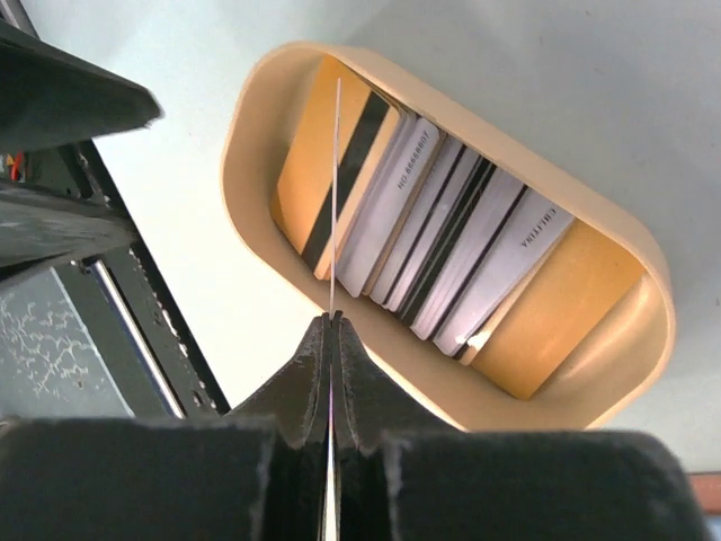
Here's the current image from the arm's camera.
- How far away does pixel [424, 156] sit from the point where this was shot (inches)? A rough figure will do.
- 7 inches
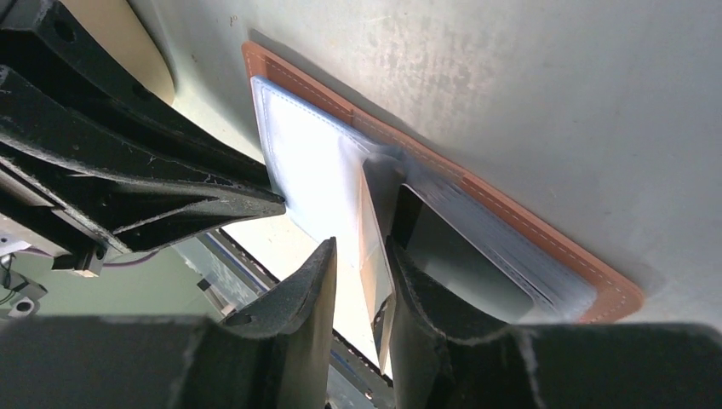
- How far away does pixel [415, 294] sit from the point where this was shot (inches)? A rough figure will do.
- 4 inches
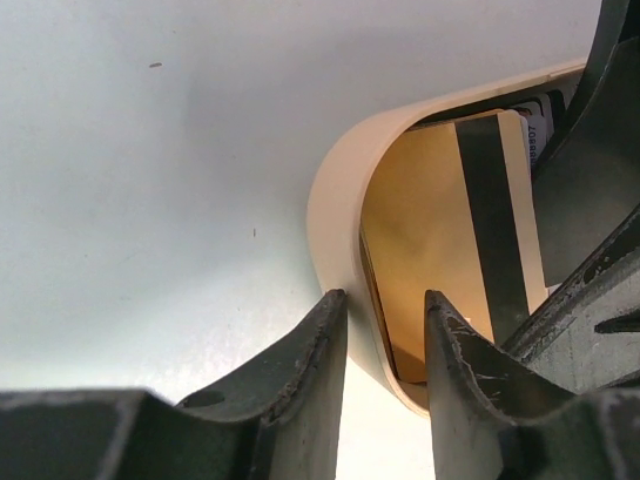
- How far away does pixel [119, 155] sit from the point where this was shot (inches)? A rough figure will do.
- 6 inches
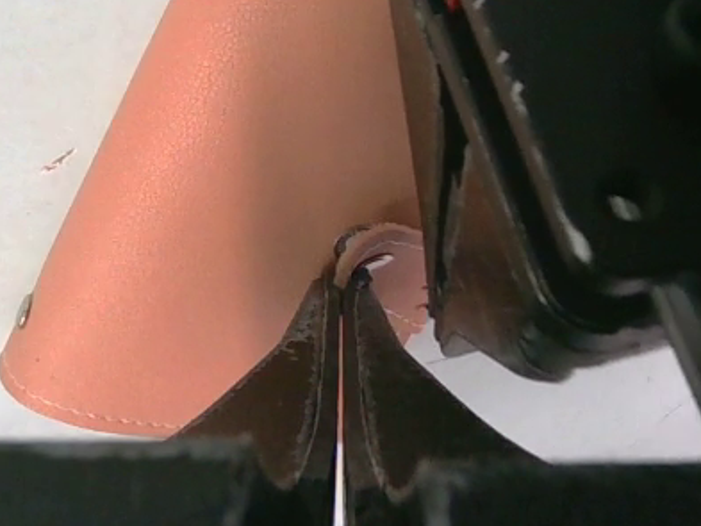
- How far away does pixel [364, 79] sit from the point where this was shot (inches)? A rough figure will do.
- 5 inches
